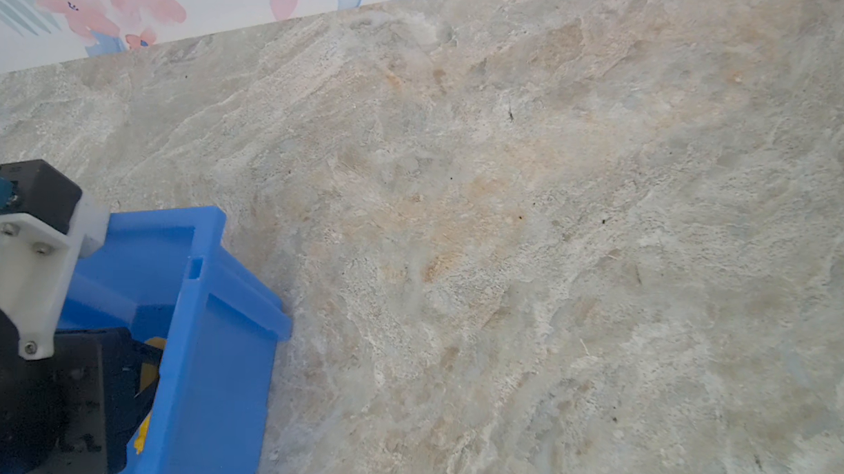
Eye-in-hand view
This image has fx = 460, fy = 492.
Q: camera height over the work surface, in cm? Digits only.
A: 31.5
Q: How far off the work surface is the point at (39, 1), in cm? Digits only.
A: 5.3
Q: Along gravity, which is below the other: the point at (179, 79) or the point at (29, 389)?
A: point at (179, 79)
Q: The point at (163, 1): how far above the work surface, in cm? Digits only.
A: 2.9
